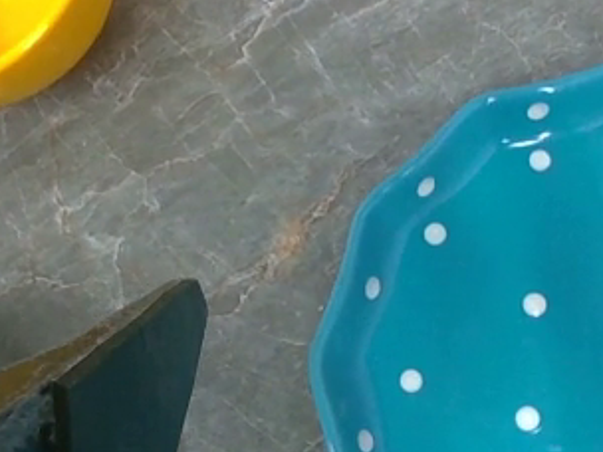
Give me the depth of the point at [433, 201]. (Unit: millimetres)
254
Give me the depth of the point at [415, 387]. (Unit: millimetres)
246
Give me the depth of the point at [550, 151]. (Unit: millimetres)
249
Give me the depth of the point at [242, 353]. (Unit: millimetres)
272
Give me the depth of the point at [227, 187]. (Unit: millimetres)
286
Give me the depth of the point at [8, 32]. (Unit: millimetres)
295
